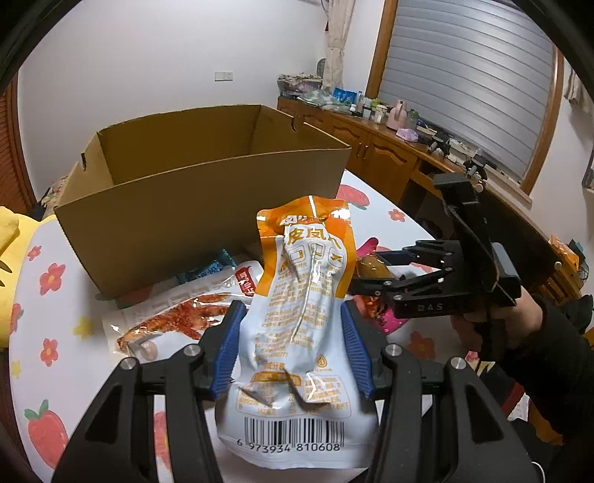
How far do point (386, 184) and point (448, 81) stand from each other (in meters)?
0.988

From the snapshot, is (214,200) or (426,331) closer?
(214,200)

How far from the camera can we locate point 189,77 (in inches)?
53.53

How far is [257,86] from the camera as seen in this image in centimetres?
175.5

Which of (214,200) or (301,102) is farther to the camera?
(301,102)

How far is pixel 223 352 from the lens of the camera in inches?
3.13

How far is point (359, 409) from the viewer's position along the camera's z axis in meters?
0.071

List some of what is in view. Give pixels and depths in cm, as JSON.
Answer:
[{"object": "chicken-feet pack", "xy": [178, 320], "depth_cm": 16.8}, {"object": "wooden cabinet", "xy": [371, 148], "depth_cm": 134.2}, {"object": "open cardboard box", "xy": [208, 207], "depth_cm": 18.8}]

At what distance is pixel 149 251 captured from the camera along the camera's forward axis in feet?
0.583

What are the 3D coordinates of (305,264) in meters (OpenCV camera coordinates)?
(0.005, 0.009, 0.119)

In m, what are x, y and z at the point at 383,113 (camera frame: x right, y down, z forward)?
(0.669, -1.015, 1.429)

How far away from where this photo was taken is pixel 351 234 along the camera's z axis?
0.143 meters

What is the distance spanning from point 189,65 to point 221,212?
1977mm

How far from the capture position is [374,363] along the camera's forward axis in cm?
7.1

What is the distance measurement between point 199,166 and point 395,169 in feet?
4.456

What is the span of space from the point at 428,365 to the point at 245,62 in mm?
2283

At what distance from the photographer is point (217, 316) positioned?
17.6cm

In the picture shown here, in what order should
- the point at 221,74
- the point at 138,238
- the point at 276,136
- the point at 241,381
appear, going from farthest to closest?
1. the point at 221,74
2. the point at 276,136
3. the point at 138,238
4. the point at 241,381
